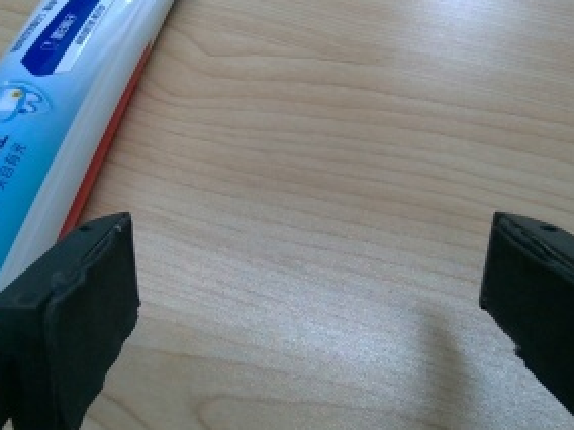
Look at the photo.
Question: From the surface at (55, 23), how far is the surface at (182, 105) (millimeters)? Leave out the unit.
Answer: 48

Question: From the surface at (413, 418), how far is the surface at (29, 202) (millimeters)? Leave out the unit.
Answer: 107

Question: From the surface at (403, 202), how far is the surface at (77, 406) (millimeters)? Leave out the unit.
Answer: 104

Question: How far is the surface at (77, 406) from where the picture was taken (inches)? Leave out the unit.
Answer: 2.7

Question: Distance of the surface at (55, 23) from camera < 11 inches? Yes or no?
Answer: Yes

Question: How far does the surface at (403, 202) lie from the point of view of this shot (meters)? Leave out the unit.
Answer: 0.138

